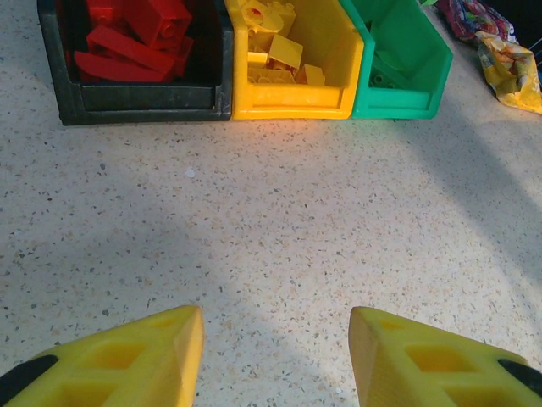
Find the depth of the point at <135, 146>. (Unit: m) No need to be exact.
Approx. 0.26 m.
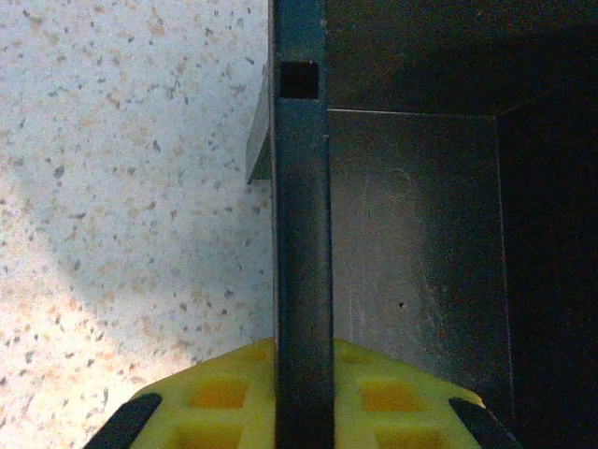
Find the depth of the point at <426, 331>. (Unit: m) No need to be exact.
Approx. 0.15 m.
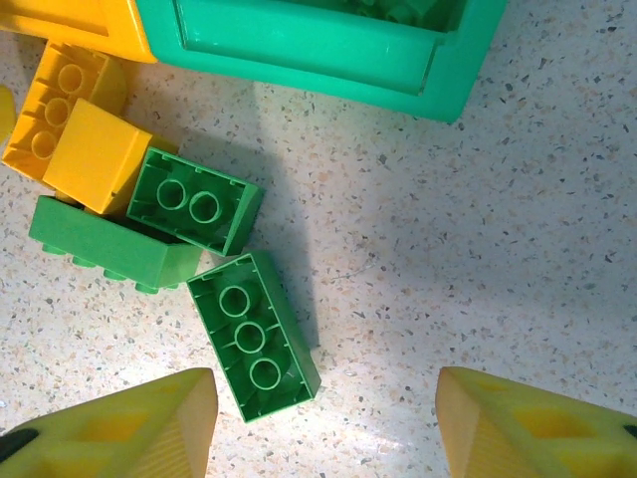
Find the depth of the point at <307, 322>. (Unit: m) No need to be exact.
Approx. 0.18 m.
